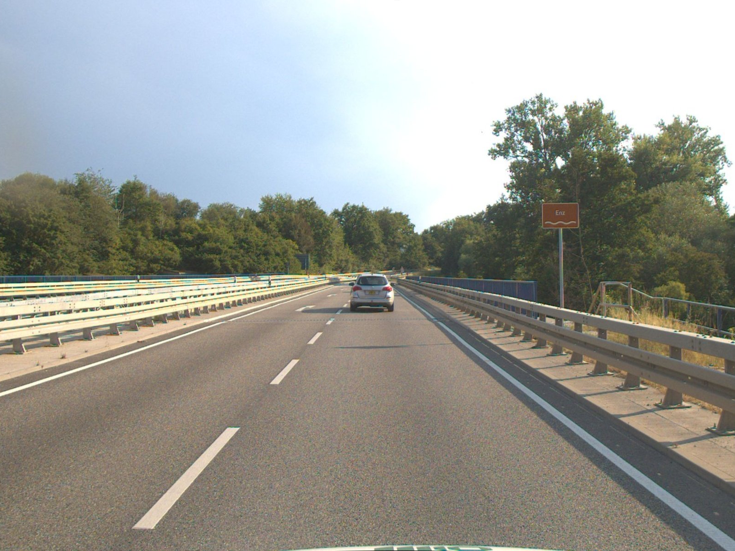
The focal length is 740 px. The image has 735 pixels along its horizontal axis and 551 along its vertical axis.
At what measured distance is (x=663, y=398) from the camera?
27.4 feet

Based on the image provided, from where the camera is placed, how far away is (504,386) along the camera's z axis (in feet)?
32.9

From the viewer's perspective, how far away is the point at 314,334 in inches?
719

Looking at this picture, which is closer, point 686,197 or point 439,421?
point 439,421

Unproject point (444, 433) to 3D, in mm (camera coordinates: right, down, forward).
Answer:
(739, 1444, 7084)

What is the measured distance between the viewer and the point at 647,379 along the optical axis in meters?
9.76

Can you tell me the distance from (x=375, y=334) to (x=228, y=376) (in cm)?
787

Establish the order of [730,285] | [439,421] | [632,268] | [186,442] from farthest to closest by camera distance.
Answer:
[730,285], [632,268], [439,421], [186,442]

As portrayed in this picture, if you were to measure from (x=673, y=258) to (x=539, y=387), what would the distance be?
56.1 meters

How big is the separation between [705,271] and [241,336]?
165 feet

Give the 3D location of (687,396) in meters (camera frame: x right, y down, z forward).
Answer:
(3.62, 1.31, 8.28)

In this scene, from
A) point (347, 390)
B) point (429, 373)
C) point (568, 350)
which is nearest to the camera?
point (347, 390)

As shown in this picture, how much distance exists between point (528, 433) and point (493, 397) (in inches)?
81.8

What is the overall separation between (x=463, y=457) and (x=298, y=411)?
2.72 meters

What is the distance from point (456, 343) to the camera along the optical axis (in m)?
16.4

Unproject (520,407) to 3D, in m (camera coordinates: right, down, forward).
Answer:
(1.77, 1.45, 8.52)

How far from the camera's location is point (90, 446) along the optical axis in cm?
661

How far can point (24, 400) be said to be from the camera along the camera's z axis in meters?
8.82

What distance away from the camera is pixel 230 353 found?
14.0 metres

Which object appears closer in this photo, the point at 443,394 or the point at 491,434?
the point at 491,434

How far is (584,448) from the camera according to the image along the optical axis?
6476 mm

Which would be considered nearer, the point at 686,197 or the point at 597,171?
the point at 597,171

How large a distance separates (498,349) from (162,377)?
7095 millimetres
